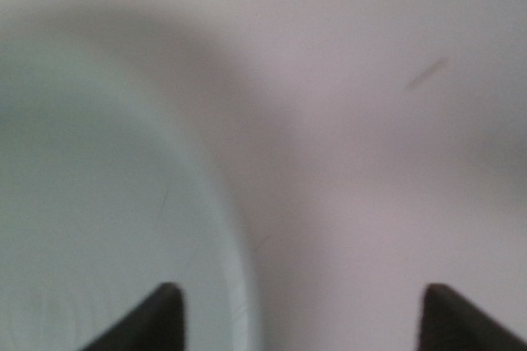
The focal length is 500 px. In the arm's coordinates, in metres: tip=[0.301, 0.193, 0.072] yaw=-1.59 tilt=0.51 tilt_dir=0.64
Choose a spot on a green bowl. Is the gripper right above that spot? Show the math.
Green bowl: pixel (52, 208)
Spot straight below the gripper: (352, 280)
Error right in the image ≈ -0.119 m
Error up in the image ≈ 0.025 m
Image right, in the arm's axes = (cos(yaw), sin(yaw)) = (cos(-1.59), sin(-1.59)) = (-0.019, -1.000)
Image up, in the arm's axes = (-sin(yaw), cos(yaw)) = (1.000, -0.019)
Move = error right · image right + error up · image up = -0.119 · (-0.019, -1.000) + 0.025 · (1.000, -0.019) = (0.027, 0.119) m
New position = tip + move = (0.301, 0.193) + (0.027, 0.119) = (0.328, 0.312) m
Distance to move = √(0.027² + 0.119²) = 0.122 m
Lined up (within 0.02 m)? 0.122 ≥ 0.02, so no
